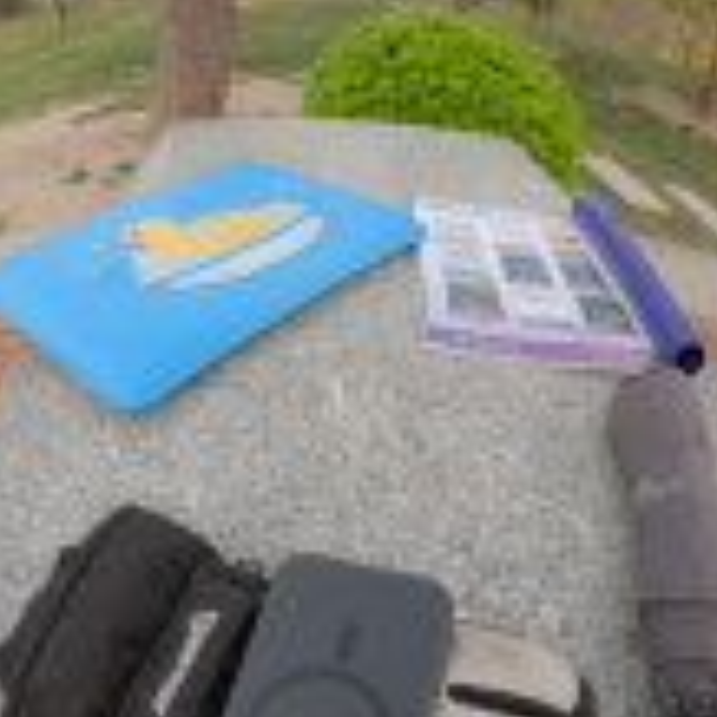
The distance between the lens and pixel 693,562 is 22.1 cm.
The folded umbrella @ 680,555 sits 22.8 cm from the camera.
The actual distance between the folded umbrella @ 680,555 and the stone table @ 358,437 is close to 18.7 cm.
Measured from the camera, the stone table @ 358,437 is 32.6 cm away.
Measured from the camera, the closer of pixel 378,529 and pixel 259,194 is pixel 378,529.
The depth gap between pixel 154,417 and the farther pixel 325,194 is 21.4 cm.
